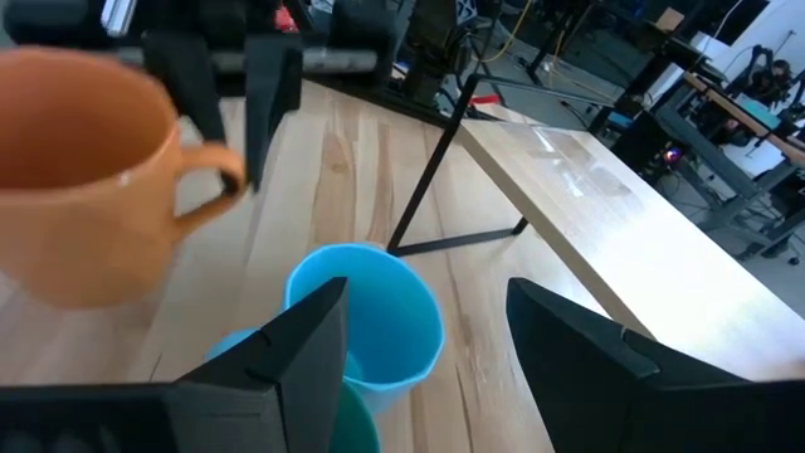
Q1. how far is the orange mug near x=96, y=161 away from the gripper tips
A1. About 19.3 centimeters

Q2. Give me the depth of the matte light blue faceted mug near x=395, y=327.
A2. About 24.9 centimeters

Q3. State whether the matte light blue faceted mug near x=395, y=327 appears left or right of the gripper.
A3. Left

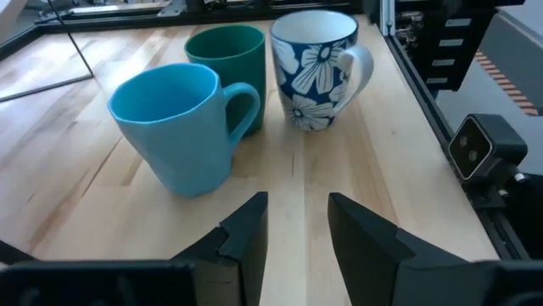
Q4. how far is the light blue mug near x=166, y=105 away from the gripper tips
A4. About 20.1 centimeters

Q5. Give me the depth of the tall glossy blue flower-print mug near x=317, y=49.
A5. About 24.4 centimeters

Q6. State whether the tall glossy blue flower-print mug near x=317, y=49 appears left or right of the gripper.
A6. Right

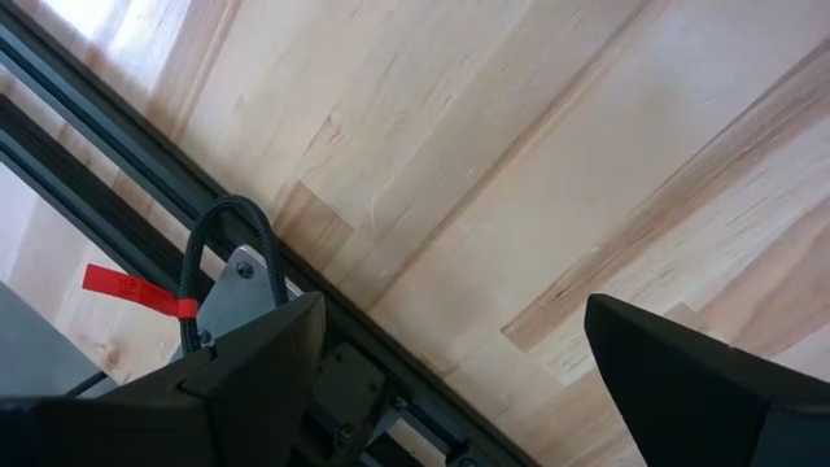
Q7. how far is the black frame rail near x=35, y=57 away from the gripper tips
A7. About 26.4 centimeters

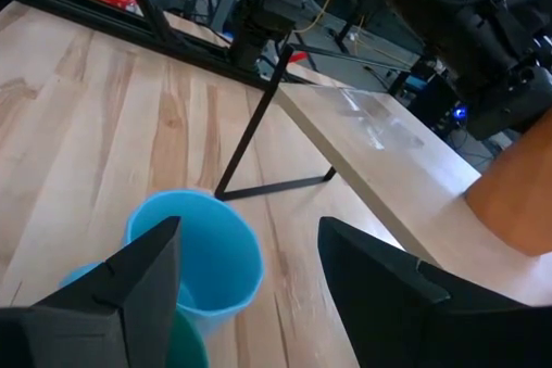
Q8. how far is the matte light blue faceted mug near x=222, y=266 away from the gripper tips
A8. About 14.8 centimeters

